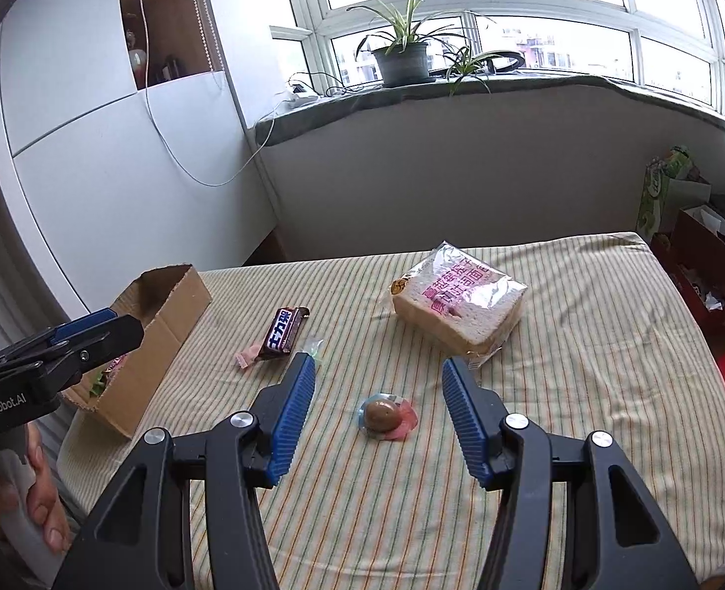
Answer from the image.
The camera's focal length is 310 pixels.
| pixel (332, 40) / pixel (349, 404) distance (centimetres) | 153.9 |
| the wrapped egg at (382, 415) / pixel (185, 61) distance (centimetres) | 96.7 |
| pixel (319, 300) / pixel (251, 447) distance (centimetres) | 28.6 |
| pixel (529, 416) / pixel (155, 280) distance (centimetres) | 53.9 |
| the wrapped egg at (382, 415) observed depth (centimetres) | 20.9 |
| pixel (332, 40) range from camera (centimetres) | 107.1 |
